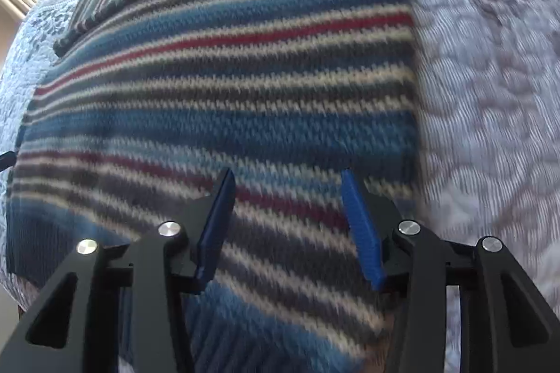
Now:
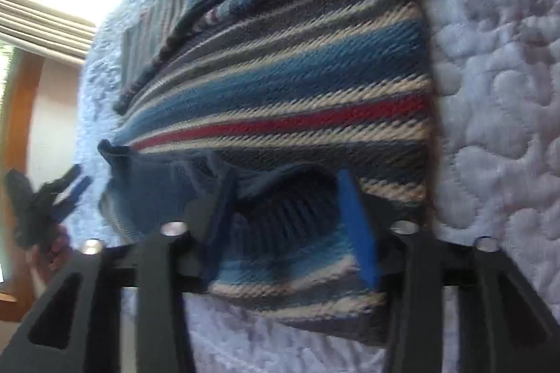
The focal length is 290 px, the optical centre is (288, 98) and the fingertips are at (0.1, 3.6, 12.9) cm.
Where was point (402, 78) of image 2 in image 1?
[390, 6]
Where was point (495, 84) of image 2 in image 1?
[460, 23]
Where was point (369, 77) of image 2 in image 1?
[361, 4]
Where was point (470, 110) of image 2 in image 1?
[441, 35]
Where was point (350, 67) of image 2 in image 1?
out of view
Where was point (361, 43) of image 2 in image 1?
out of view
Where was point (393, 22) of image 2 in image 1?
out of view
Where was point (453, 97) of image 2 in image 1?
[427, 27]
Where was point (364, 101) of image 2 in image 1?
[356, 17]
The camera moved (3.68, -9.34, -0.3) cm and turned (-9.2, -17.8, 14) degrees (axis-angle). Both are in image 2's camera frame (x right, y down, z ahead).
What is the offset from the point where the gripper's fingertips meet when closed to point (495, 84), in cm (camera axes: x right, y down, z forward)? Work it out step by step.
In image 1: (460, 23)
Lens distortion: too large to triangulate
Depth by eye: about 11.3 cm
Right of the camera: about 9.9 cm
Down from the camera: about -0.7 cm
Offset = (right, down, depth) - fingertips = (9.9, -0.7, 11.3) - (0.1, 3.6, 12.9) = (9.8, -4.3, -1.6) cm
Is that point where the fingertips would close? no
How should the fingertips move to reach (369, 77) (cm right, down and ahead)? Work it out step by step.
In image 1: (361, 4)
Lens distortion: small
Corrected for the turn = (361, 4) rotated by (9.2, 17.8, -14) degrees = (440, -99)
Disparity in y = -99 - 77 = -176 px
Pixels from centre = -99 - 98 = -197 px
Depth = (focal length * move down - pixels from centre * move ahead) / disparity = (290 * (-9.34) - (-197) * (-0.3)) / (-176) = (-2708.6 - 59.1) / (-176) = -2767.7 / (-176) = 15.7 cm
Right of the camera = (x - centre x) * depth / focal length = (369 - 288) * 15.7 / 290 = 4.4 cm
Down from the camera = (y - centre y) * depth / focal length = (77 - 98) * 15.7 / 290 = -1.1 cm
Offset = (right, down, depth) - fingertips = (4.4, -1.1, 15.7) - (0.1, 3.6, 12.9) = (4.3, -4.7, 2.8) cm
Is that point where the fingertips would close? no
